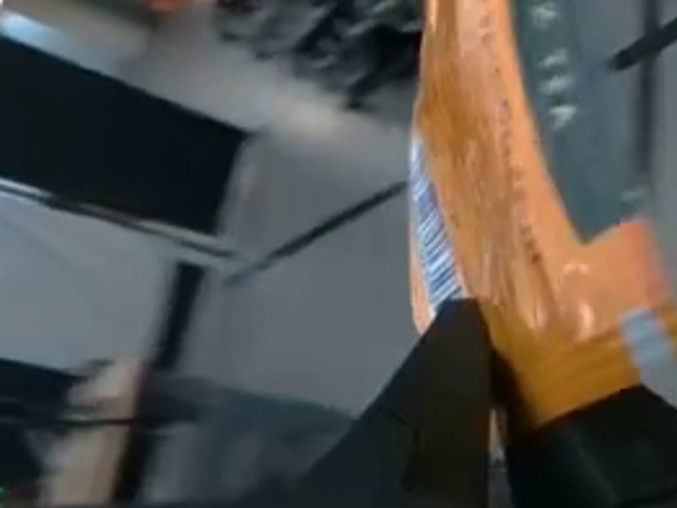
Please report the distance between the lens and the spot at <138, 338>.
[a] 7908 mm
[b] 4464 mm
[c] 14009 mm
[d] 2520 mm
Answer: b
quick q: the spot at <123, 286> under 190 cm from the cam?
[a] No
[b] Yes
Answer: a
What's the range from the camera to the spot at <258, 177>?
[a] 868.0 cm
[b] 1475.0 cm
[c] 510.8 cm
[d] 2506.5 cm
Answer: c
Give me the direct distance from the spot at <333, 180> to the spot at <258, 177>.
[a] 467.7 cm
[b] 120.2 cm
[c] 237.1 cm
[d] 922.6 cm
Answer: b
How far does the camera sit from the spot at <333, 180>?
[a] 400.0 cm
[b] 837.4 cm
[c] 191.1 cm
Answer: a
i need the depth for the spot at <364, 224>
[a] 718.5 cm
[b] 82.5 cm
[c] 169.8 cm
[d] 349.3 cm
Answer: d
